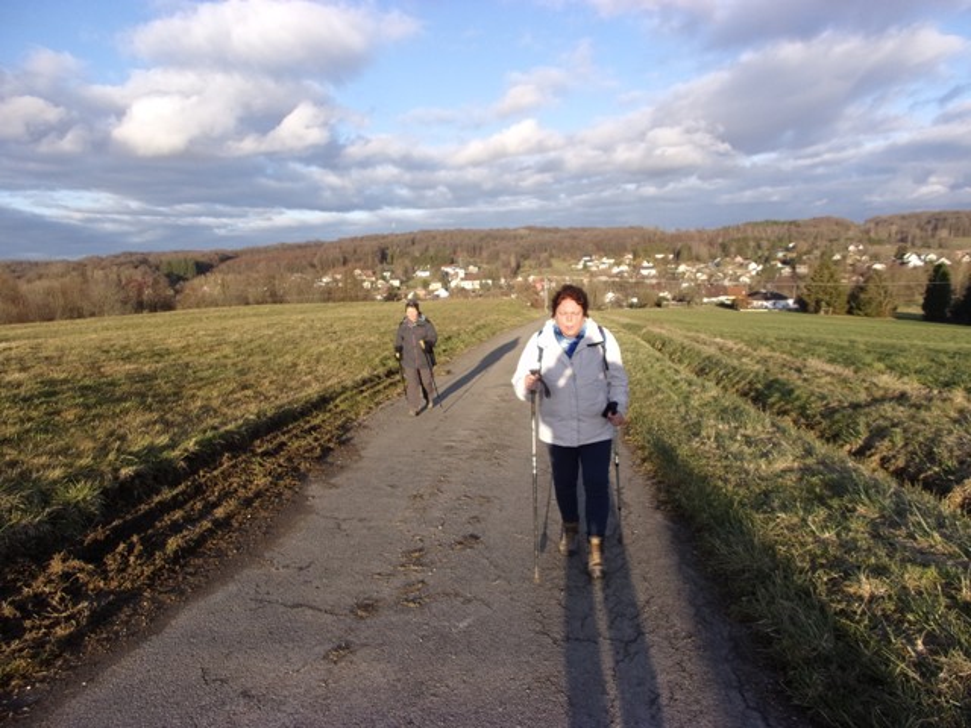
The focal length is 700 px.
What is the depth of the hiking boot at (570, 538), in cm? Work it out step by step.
Edges: (569, 523), (568, 556)
Actual size ≈ 19.6 cm
Size in pixels = √((569 − 568)² + (556 − 523)²) = 33 px
Distance = focal length × actual size / size in pixels = 700 × 19.6 / 33 = 415.8 cm
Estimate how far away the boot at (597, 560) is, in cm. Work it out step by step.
Edges: (596, 536), (596, 579)
Actual size ≈ 23.9 cm
Size in pixels = 579 − 536 = 43 px
Distance = focal length × actual size / size in pixels = 700 × 23.9 / 43 = 389.1 cm
